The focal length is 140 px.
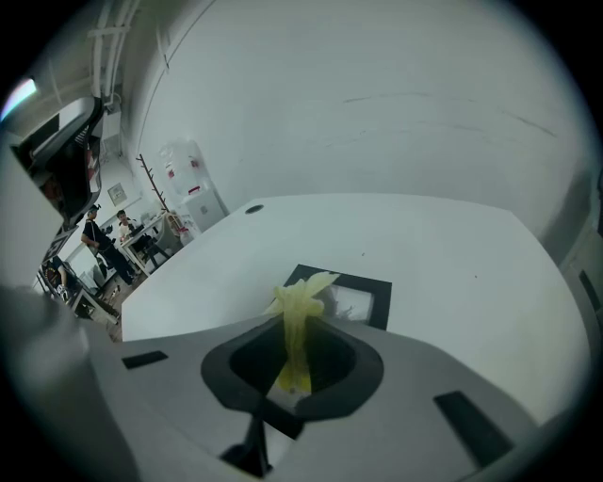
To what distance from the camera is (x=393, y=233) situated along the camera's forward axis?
0.704 ft

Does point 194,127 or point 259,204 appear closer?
point 259,204

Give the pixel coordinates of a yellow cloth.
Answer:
(301, 299)

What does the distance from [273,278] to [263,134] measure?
0.753 metres

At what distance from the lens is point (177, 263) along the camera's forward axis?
0.307 meters

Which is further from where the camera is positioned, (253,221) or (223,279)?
(253,221)

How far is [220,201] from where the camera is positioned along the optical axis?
113.4cm

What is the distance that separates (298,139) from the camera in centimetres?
57.5

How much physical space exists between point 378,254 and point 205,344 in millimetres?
211

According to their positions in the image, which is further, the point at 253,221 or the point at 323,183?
the point at 323,183

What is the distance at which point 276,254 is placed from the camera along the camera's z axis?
0.801ft

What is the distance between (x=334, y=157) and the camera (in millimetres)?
558

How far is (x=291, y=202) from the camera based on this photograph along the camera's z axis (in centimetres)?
43.8

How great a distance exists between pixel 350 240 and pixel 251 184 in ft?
2.756

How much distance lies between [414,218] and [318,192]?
51.7 cm

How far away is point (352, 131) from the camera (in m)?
0.461

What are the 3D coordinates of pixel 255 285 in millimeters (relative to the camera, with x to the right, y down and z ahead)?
(-64, 65, 196)

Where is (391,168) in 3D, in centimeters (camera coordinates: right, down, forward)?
(36.7, -29.4, 47.5)
